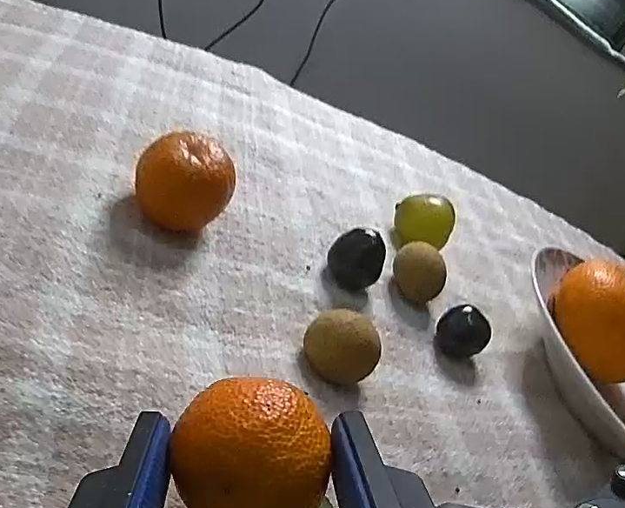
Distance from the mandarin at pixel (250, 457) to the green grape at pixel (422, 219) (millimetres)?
Around 198 millimetres, point to point.
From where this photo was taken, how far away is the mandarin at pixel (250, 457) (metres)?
Estimated at 0.103 metres.
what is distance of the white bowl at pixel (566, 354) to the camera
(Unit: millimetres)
225 millimetres.
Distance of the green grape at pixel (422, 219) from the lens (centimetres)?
Depth: 27.8 centimetres.
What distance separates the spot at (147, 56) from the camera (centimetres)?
I'd say 30.5 centimetres.
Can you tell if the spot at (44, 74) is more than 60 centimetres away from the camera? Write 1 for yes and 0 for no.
0
